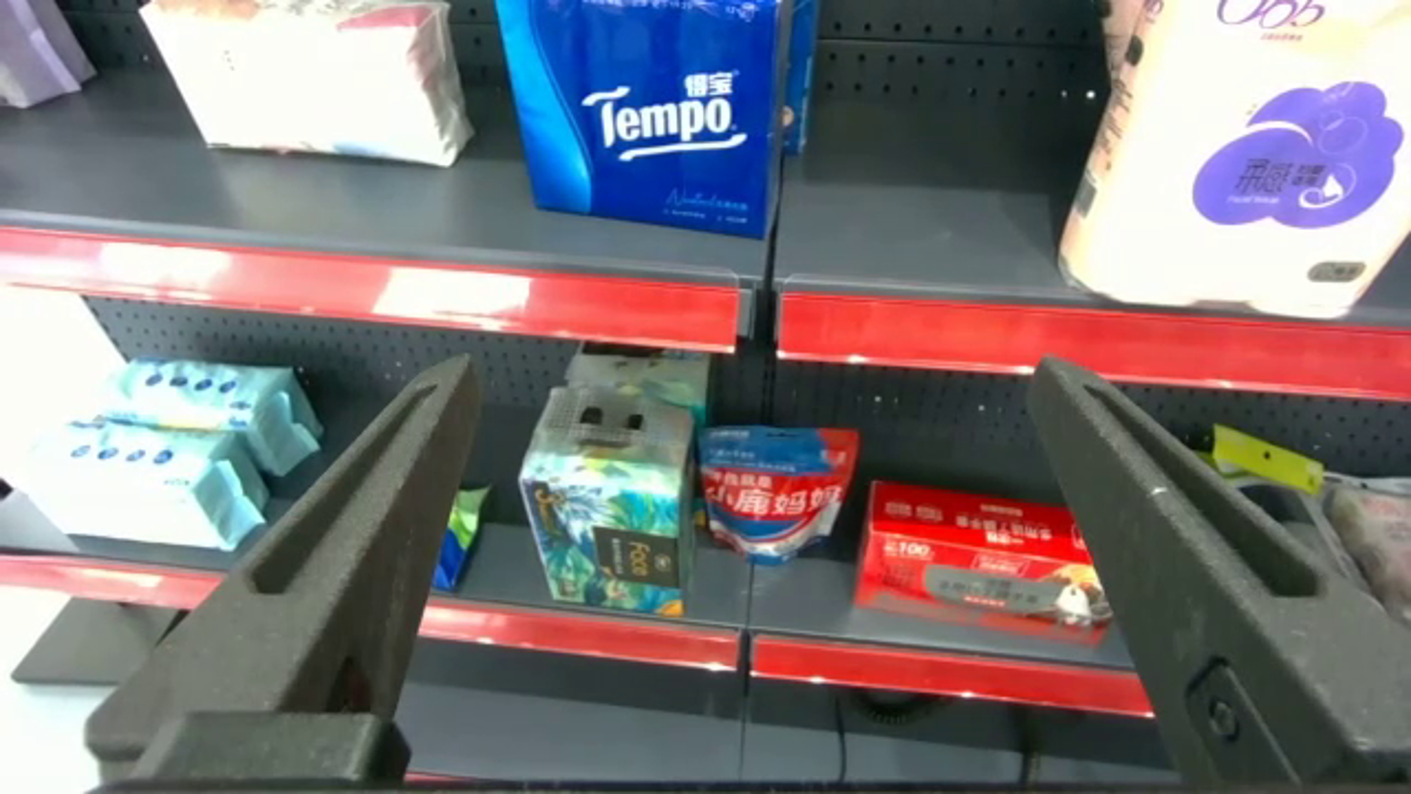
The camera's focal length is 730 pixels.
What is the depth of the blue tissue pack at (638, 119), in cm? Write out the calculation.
Real size ≈ 16.0 cm
Edges: (519, 119), (781, 119)
Size in the image = 781 - 519 = 262 px
Distance = focal length * real size / size in the image = 730 * 16.0 / 262 = 44.6 cm
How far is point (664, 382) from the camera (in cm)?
67.3
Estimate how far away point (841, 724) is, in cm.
100.5
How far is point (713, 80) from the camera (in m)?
0.40
